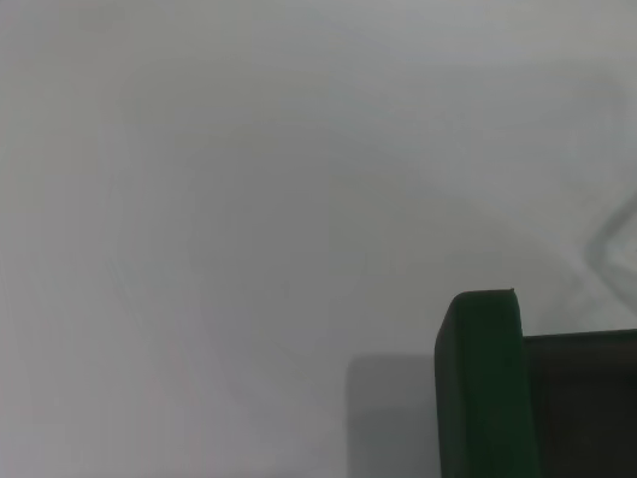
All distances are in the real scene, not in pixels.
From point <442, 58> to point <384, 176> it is 6.4 cm.
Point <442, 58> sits 32.9 cm from the camera.
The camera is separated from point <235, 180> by 31.9 cm.
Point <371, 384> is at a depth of 27.5 cm.
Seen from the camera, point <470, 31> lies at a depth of 33.3 cm.
